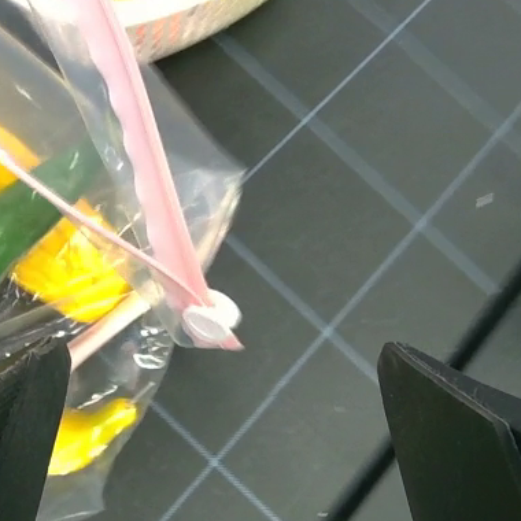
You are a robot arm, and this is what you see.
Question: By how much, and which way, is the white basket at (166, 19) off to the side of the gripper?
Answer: Left by 3.3 cm.

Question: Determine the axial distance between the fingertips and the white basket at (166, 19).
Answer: 22.1 cm.

